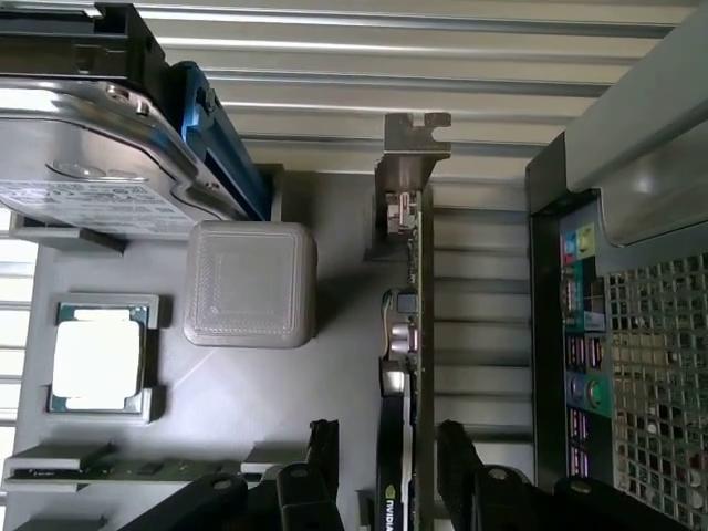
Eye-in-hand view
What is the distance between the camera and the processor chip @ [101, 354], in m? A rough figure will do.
It's about 0.22 meters away.
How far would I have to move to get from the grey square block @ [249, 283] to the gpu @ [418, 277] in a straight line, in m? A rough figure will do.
My estimate is 0.08 meters.
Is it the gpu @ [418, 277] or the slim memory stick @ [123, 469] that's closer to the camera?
the gpu
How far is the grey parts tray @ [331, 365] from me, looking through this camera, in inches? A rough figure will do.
Estimated at 9 inches.
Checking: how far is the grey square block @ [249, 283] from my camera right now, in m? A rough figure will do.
Its depth is about 0.10 meters.
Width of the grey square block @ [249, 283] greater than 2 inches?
No
